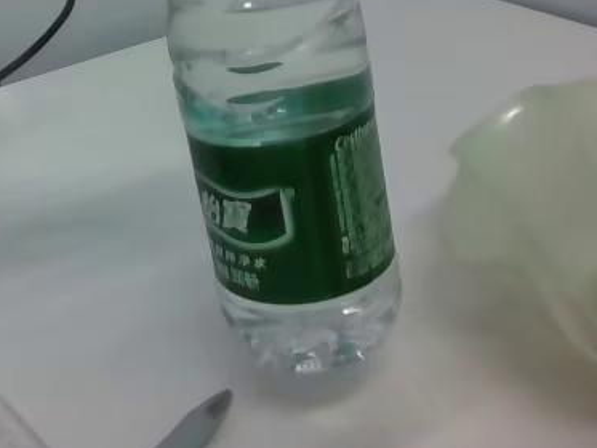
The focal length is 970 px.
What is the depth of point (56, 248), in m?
0.499
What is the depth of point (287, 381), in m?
0.365
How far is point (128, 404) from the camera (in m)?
0.372
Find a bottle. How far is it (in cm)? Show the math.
Location: (264, 31)
Edges: (178, 99), (368, 66)
Size in the image = sqrt((368 - 178)^2 + (99 - 66)^2) = 193 px
Physical size: about 5.8 cm
Depth = focal length * physical size / size in the image = 970 * 5.8 / 193 = 29.2 cm
